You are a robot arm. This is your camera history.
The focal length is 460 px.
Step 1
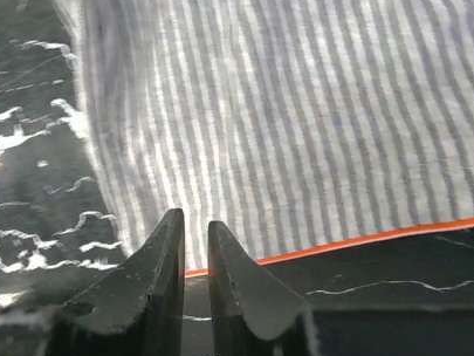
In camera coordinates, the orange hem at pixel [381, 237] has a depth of 17.8 centimeters.
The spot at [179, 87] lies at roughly 18.4 centimeters from the camera.
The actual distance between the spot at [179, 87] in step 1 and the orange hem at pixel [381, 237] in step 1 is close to 9.7 centimeters.
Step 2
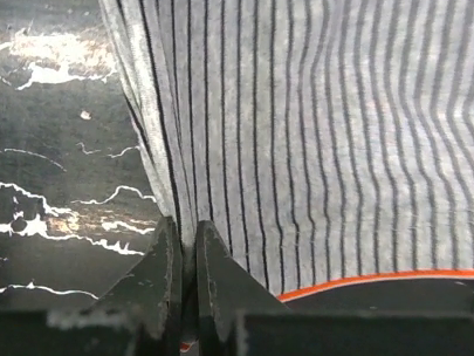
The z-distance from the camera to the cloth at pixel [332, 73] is 17.3 centimeters.
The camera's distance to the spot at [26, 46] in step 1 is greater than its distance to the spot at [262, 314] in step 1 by 13.1 centimeters.
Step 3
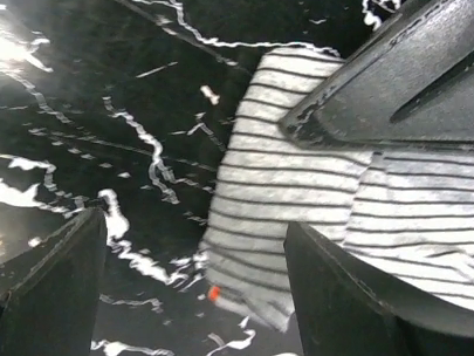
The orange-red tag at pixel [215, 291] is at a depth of 20.0 centimeters.
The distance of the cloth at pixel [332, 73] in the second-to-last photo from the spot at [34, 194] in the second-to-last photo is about 12.9 centimeters.
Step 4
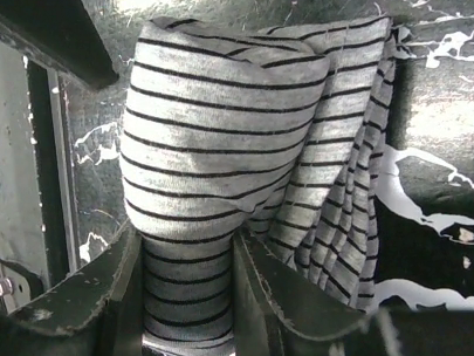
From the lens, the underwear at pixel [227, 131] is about 11.2 centimeters away.
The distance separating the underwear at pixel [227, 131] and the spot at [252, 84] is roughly 1.3 centimeters.
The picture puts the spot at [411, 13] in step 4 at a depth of 12.2 centimeters.
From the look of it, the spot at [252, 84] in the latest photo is 10.9 centimeters from the camera.
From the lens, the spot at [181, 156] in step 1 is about 19.0 centimeters away.
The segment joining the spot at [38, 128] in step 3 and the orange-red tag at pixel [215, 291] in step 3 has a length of 10.0 centimeters.
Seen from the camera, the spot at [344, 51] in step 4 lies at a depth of 12.2 centimeters.
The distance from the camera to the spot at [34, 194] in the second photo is 18.4 centimeters.
